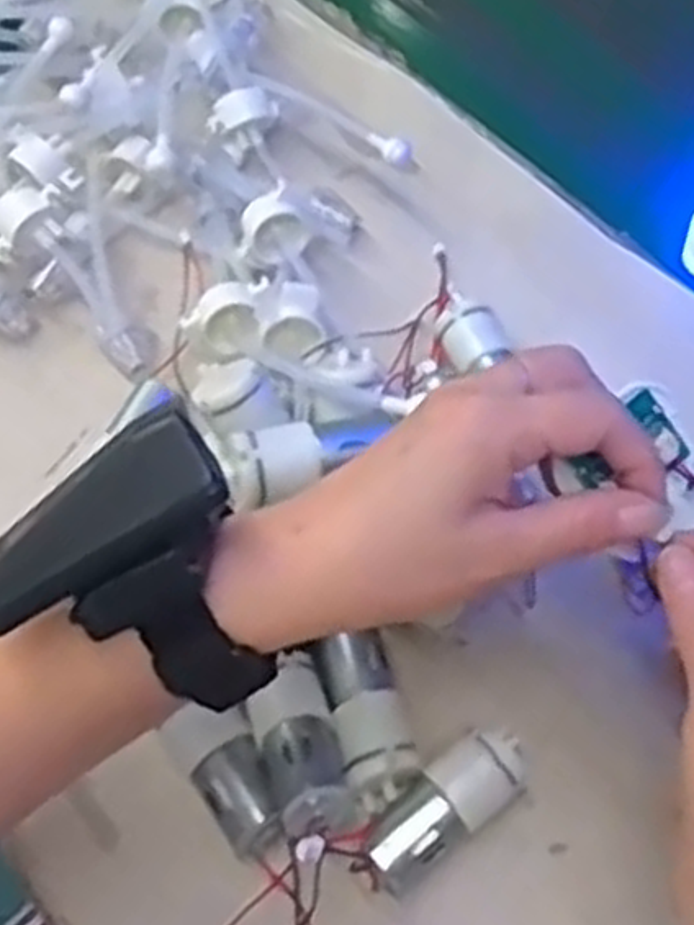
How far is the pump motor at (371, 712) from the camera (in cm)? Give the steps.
Edge pixels: (338, 634), (391, 804)
Actual size ≈ 6.3 cm
Size in pixels = sqrt((391 - 338)^2 + (804 - 634)^2) = 178 px
Focal length ≈ 1170 px
Depth = focal length * actual size / size in pixels = 1170 * 6.3 / 178 = 41.4 cm
